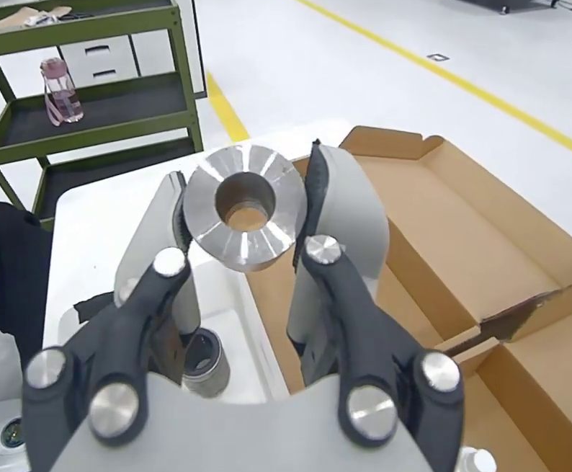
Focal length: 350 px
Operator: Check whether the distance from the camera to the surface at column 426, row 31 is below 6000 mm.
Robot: Yes.
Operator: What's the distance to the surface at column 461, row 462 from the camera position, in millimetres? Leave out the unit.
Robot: 261
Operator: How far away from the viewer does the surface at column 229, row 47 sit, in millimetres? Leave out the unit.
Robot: 2347
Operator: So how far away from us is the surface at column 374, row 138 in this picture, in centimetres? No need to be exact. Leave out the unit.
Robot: 55
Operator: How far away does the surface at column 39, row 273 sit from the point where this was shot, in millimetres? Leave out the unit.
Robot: 547
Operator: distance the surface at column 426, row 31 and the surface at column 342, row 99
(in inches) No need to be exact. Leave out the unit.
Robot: 49
